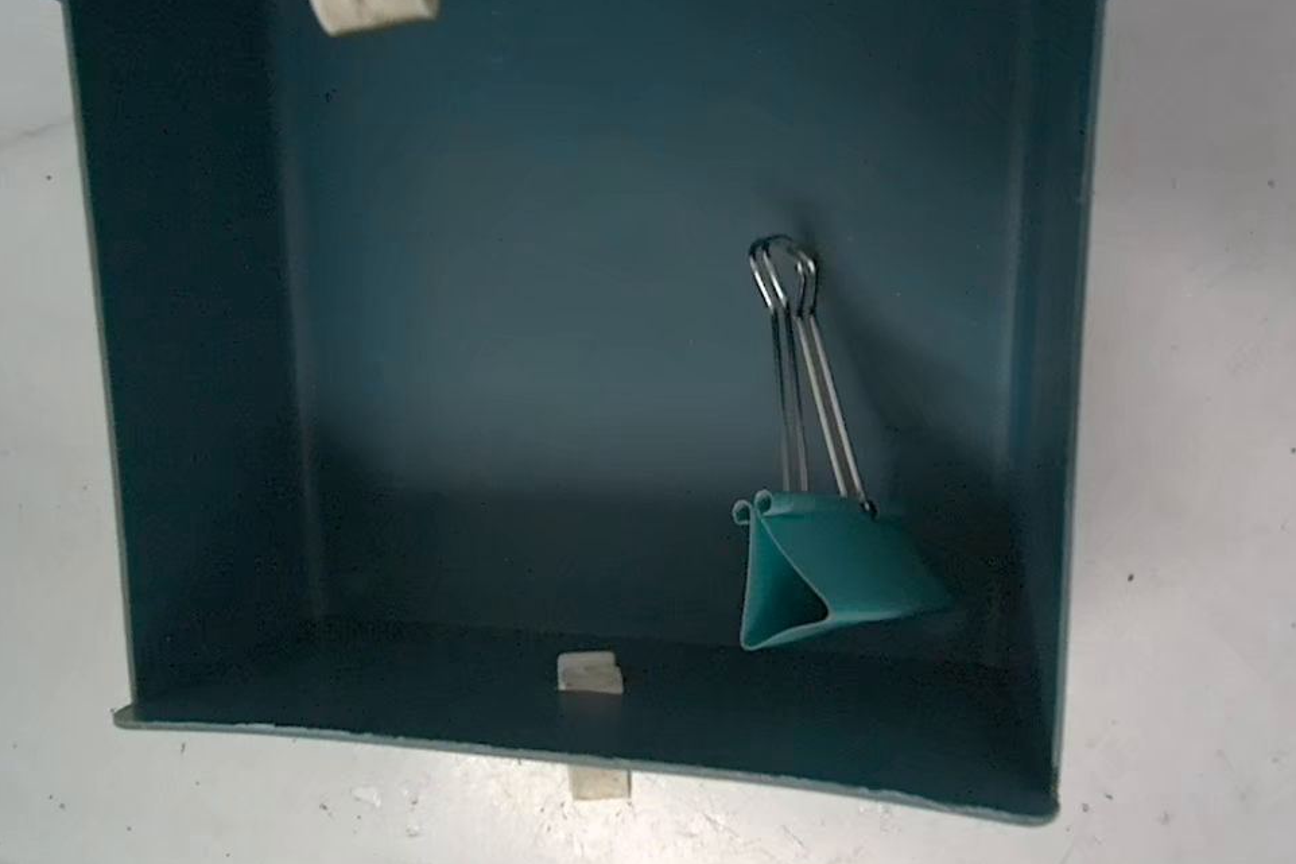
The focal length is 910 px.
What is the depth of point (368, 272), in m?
0.227
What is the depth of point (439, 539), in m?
0.234
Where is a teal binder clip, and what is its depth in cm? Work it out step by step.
Pixel: (835, 560)
Endpoints: (761, 240), (847, 627)
Size in the image = sqrt((847 - 761)**2 + (627 - 240)**2) = 396 px
True size ~ 8.6 cm
Depth = focal length * true size / size in the image = 910 * 8.6 / 396 = 19.8 cm
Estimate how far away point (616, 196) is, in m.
0.214
